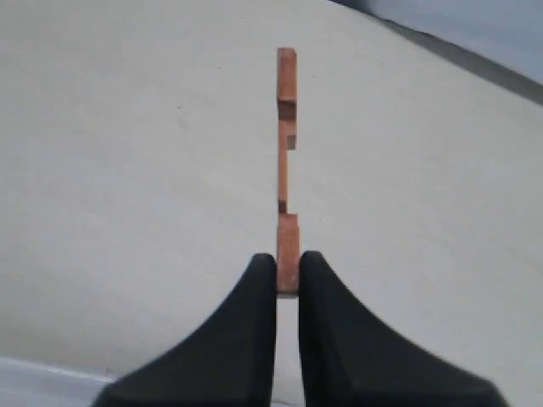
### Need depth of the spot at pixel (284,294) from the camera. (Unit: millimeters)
about 109 millimeters

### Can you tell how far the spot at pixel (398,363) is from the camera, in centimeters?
about 6.4 centimeters

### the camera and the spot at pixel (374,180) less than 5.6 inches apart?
nope

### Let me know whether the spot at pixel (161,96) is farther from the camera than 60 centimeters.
nope

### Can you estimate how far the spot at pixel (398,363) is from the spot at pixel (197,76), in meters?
about 0.288 meters

